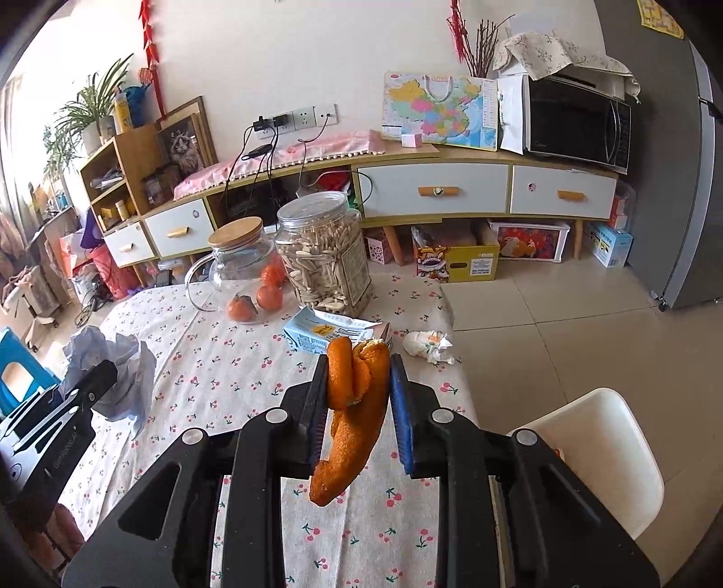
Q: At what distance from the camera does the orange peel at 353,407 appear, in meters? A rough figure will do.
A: 0.10 meters
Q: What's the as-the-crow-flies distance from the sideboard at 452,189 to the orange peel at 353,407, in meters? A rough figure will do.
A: 0.82 meters
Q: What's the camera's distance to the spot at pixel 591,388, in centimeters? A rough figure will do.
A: 50 centimeters
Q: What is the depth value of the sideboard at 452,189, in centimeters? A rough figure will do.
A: 78 centimeters
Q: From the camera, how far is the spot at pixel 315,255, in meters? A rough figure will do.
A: 0.30 meters
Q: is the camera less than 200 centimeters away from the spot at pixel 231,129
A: yes
